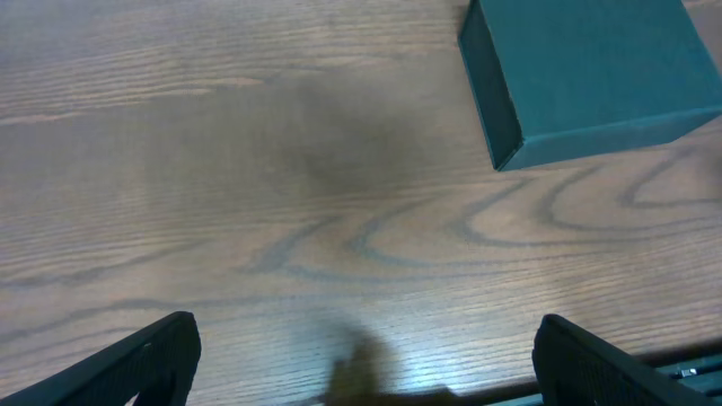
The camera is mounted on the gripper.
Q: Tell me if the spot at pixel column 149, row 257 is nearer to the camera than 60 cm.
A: Yes.
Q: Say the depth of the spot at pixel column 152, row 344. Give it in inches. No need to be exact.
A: That's 3 in.
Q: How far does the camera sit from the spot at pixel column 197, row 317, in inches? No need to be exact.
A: That's 15 in.
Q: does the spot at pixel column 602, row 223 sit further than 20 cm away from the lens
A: Yes.
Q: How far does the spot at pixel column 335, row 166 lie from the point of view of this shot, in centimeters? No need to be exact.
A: The depth is 41 cm.
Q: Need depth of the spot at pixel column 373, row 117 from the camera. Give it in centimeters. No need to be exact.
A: 43 cm or so.
